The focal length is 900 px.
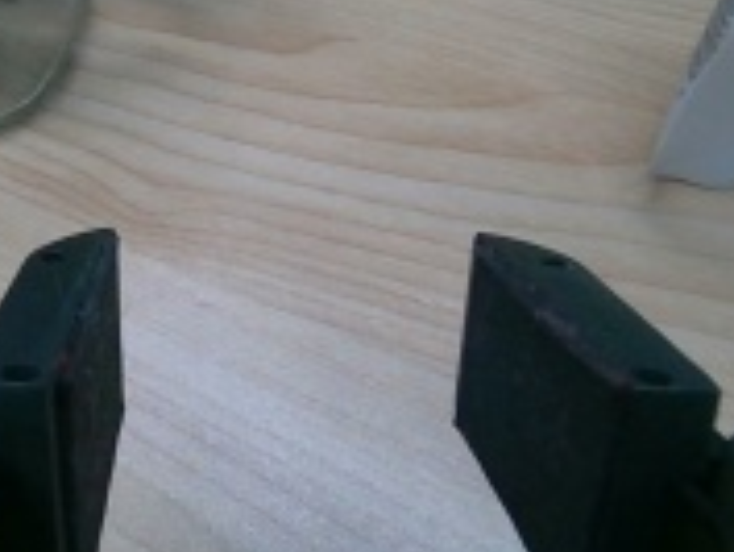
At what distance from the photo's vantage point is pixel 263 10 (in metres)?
0.236

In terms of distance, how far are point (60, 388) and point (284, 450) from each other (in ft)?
0.265

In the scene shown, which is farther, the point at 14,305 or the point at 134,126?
the point at 134,126

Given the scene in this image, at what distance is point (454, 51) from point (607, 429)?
16.1cm

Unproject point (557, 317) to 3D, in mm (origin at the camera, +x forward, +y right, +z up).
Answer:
(87, 17, -4)

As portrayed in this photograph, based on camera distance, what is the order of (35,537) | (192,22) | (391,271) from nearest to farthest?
(35,537)
(391,271)
(192,22)

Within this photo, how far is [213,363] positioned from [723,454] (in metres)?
0.099

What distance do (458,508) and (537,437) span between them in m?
0.056

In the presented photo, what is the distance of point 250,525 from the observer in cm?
13.8

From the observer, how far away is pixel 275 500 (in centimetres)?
14.1

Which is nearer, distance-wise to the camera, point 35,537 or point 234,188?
point 35,537

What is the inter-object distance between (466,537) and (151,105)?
0.124 meters

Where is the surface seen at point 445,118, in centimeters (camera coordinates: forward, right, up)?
(20.7, 1.7, 3.5)

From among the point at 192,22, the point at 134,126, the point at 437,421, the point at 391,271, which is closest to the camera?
the point at 437,421

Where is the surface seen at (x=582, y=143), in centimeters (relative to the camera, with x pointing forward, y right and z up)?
(20.1, 4.5, 2.8)

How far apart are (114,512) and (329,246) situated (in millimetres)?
67

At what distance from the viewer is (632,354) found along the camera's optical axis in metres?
0.081

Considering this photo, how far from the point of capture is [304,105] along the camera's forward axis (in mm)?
208

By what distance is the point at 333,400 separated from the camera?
15.4 cm

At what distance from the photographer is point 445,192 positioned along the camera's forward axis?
190mm

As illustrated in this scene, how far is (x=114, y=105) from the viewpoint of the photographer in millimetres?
208

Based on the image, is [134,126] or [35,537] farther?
[134,126]

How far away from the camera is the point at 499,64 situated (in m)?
0.220
